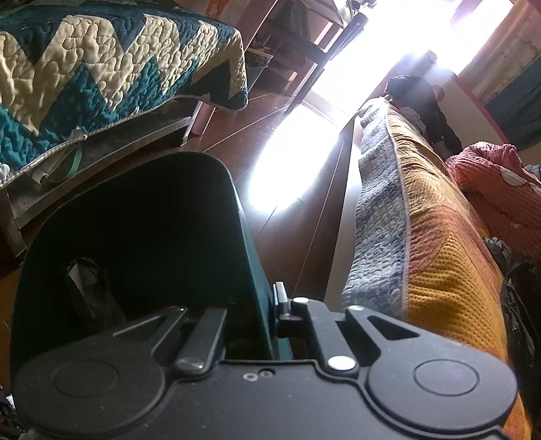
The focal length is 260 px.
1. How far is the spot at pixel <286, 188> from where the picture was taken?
From where the picture was taken, the spot at pixel <286, 188> is about 0.837 m away.
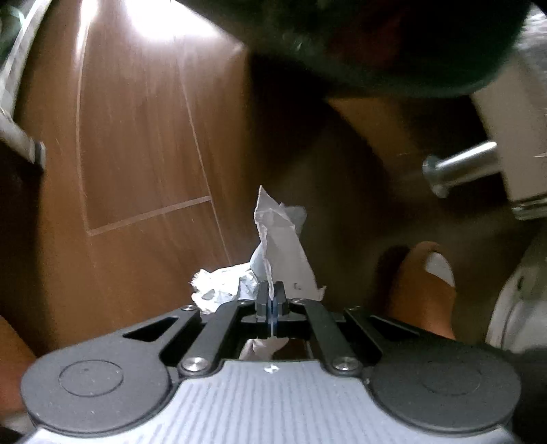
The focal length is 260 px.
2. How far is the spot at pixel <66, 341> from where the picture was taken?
From where the picture was taken, the spot at pixel <66, 341> is about 0.192 m away.
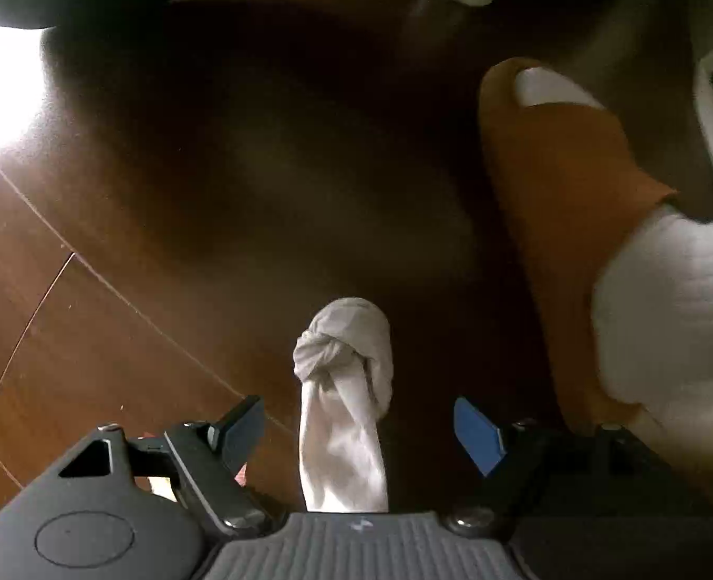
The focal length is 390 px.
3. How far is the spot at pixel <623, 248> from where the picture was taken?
From where the picture was taken, the spot at pixel <623, 248> is about 0.171 m away.
